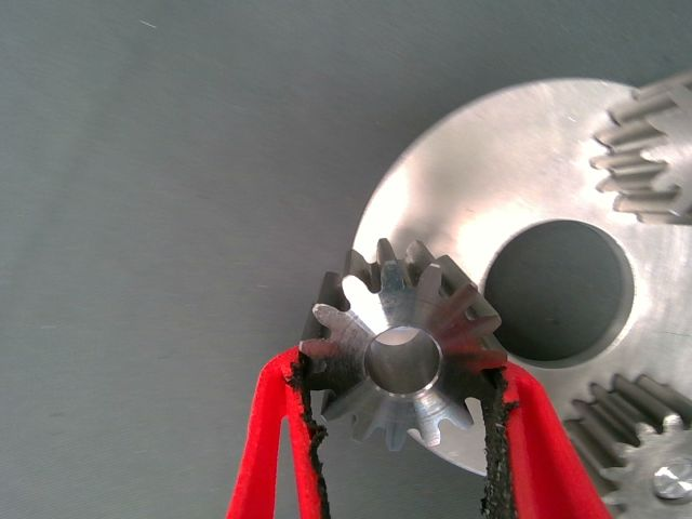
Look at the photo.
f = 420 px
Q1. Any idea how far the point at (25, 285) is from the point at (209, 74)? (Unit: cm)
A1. approximately 10.2 cm

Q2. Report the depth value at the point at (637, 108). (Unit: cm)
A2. approximately 11.7 cm

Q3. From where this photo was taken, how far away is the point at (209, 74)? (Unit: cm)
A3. approximately 13.9 cm

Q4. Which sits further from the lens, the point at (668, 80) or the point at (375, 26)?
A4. the point at (375, 26)

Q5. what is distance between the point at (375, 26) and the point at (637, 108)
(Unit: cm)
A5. approximately 8.2 cm

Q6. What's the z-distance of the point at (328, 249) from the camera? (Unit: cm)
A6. approximately 14.5 cm

